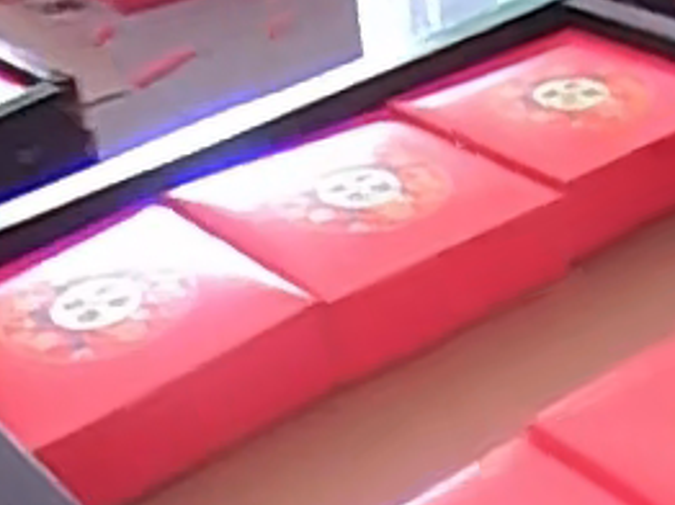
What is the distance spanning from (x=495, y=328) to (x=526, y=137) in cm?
10.9

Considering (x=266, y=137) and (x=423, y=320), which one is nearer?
(x=423, y=320)

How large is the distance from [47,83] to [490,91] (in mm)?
669

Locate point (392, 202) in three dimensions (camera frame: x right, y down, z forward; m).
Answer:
(0.025, -0.022, 0.656)

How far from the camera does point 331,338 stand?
0.59m

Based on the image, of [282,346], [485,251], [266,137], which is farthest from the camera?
[266,137]

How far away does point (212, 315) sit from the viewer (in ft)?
1.92

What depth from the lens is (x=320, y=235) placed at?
64.1 centimetres

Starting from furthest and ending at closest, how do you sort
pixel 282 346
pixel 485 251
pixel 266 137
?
pixel 266 137 → pixel 485 251 → pixel 282 346

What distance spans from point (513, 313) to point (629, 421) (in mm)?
132

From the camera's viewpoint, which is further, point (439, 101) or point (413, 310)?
point (439, 101)

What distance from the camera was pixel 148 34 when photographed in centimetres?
223.9

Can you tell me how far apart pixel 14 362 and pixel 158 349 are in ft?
0.18

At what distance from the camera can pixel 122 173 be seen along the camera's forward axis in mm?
684

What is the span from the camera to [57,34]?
7.433ft

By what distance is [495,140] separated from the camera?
2.297ft

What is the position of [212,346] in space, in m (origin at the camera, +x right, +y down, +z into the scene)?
(-0.049, 0.037, 0.574)

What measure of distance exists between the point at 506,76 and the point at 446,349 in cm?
20.1

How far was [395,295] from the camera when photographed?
1.976 ft

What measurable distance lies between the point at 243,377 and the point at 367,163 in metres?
0.14

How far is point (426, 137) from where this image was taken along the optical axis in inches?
27.47

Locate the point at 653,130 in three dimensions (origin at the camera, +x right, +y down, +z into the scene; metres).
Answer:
(0.148, -0.057, 0.683)

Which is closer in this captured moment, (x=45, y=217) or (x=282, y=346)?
(x=282, y=346)
